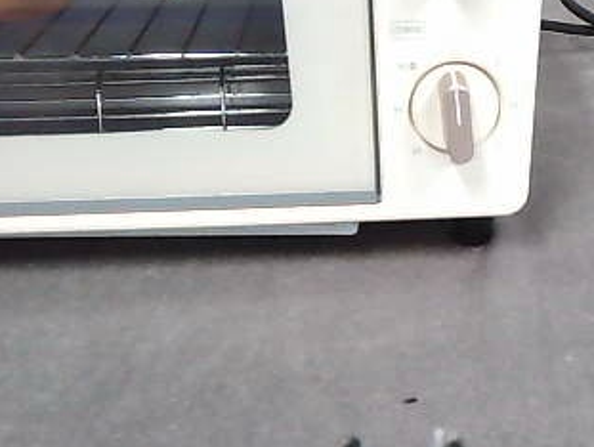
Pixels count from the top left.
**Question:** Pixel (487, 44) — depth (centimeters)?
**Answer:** 33.7 centimeters

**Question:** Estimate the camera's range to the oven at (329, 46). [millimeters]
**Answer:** 345 millimeters

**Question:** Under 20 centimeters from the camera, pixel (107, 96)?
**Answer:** no

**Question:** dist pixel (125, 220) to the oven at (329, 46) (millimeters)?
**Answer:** 117 millimeters

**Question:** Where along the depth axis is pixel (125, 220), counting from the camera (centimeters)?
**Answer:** 38.5 centimeters

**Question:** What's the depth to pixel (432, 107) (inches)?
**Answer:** 13.8 inches

